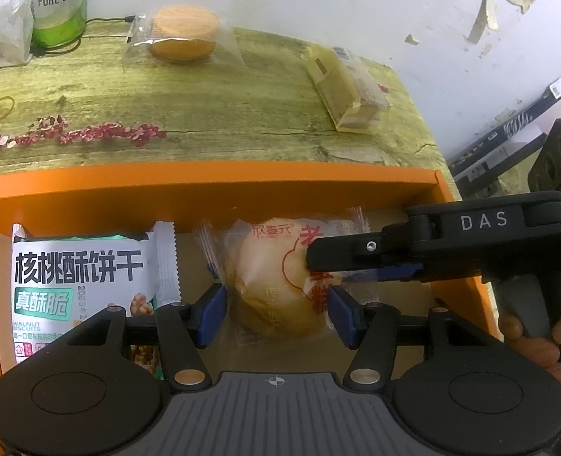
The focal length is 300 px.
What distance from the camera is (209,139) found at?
0.225 m

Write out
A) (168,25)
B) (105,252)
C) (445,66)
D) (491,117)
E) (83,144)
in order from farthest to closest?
(491,117) > (445,66) > (168,25) > (83,144) > (105,252)

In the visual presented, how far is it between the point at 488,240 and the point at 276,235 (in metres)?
0.107

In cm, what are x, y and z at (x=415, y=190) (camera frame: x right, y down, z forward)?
(11.8, -3.2, 24.0)

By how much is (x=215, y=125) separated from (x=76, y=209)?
0.138 m

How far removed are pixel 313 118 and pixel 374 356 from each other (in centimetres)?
25.6

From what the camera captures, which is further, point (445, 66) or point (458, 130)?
point (458, 130)

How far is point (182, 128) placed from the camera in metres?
0.220

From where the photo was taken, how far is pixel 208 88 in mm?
246

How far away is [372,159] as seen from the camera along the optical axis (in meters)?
0.291

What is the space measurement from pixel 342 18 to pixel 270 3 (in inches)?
4.05

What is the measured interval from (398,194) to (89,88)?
28.6 centimetres

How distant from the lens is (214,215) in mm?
179

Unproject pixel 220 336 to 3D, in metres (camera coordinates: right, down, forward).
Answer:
(-0.035, 0.065, 0.167)

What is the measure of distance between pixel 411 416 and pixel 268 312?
0.352 feet

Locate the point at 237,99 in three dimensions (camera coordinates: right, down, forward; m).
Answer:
(-0.040, -0.118, 0.254)

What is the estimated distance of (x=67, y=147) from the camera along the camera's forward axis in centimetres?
17.4

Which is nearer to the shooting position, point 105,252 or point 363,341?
point 363,341

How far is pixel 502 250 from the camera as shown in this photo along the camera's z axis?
93 millimetres

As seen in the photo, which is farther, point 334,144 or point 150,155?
point 334,144

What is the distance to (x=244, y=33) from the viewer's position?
1.007 feet

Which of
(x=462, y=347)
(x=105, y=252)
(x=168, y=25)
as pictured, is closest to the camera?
(x=462, y=347)

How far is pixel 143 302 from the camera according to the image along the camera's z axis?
134 mm
